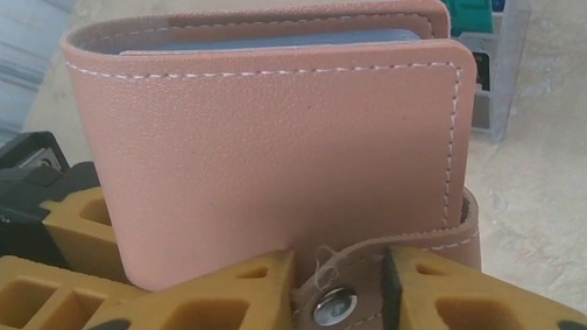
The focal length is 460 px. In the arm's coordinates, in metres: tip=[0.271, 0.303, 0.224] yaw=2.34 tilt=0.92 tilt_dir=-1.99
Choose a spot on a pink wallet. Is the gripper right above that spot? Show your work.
Pink wallet: pixel (324, 152)
Going straight down, the gripper lands at: (344, 268)
Offset right in the picture: about 0.007 m, after correcting for the viewing angle (in raw pixels, the point is left of the landing spot)
Offset up in the picture: about 0.018 m
Picture right, in the arm's axes = (cos(yaw), sin(yaw)) = (cos(2.34), sin(2.34)) = (-0.696, 0.718)
Picture up, in the arm's axes = (-sin(yaw), cos(yaw)) = (-0.718, -0.696)
Move = offset right * picture right + offset up * picture up = 0.007 * (-0.696, 0.718) + 0.018 * (-0.718, -0.696) = (-0.018, -0.008) m
Target = tip + move = (0.271, 0.303) + (-0.018, -0.008) = (0.253, 0.295) m
Length of the move = sqrt((-0.018)^2 + (-0.008)^2) = 0.01970 m
Lined up (within 0.02 m)? 0.01970 < 0.02, so yes
